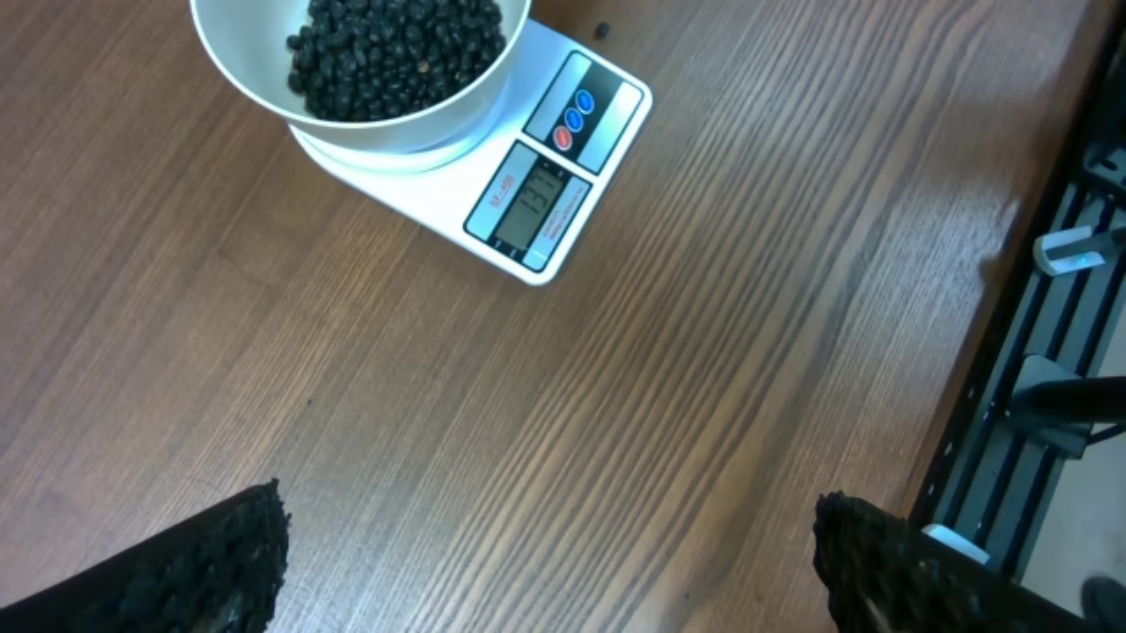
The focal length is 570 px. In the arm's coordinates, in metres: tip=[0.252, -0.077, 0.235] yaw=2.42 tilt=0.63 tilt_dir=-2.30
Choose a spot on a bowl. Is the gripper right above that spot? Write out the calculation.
Bowl: pixel (229, 71)
Going straight down, the gripper lands at: (560, 446)
Offset right in the image ≈ -0.154 m
Offset up in the image ≈ 0.174 m
Image right, in the arm's axes = (cos(yaw), sin(yaw)) = (cos(2.42), sin(2.42)) = (-0.751, 0.661)
Image up, in the arm's axes = (-sin(yaw), cos(yaw)) = (-0.661, -0.751)
Move = offset right * image right + offset up * image up = -0.154 * (-0.751, 0.661) + 0.174 * (-0.661, -0.751) = (0.001, -0.232) m
New position = tip + move = (0.252, -0.077) + (0.001, -0.232) = (0.253, -0.309) m
Distance to move = sqrt(0.001^2 + (-0.232)^2) = 0.232 m
Lined up (within 0.02 m)? 0.232 >= 0.02, so no
